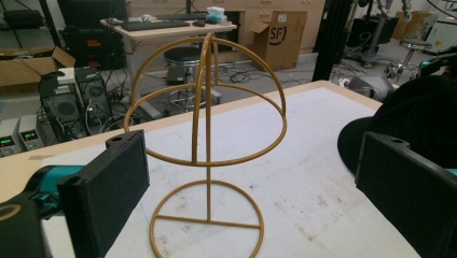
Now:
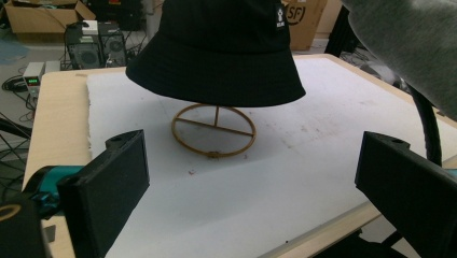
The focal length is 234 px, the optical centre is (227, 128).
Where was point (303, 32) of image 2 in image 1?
[287, 51]
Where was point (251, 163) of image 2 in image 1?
out of view
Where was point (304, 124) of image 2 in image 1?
[321, 192]
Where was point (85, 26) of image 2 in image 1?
[61, 75]
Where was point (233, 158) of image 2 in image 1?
out of view
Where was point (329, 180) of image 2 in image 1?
out of view
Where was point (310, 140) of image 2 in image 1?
[335, 219]
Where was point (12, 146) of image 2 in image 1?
out of view
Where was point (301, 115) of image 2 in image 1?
[314, 178]
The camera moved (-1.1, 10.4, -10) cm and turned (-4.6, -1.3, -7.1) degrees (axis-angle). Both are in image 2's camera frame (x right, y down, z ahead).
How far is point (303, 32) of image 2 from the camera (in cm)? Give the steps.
In image 1: (287, 51)
Lens distortion: small
With the camera's turn undone = (287, 51) rotated by (4.6, 1.3, 7.1) degrees = (305, 38)
Shift in y = 38 - 32 = 6 px, too small to triangulate
Depth ~ 280.2 cm
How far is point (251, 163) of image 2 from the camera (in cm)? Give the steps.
In image 1: out of view, so can't triangulate
Depth ~ 37.9 cm
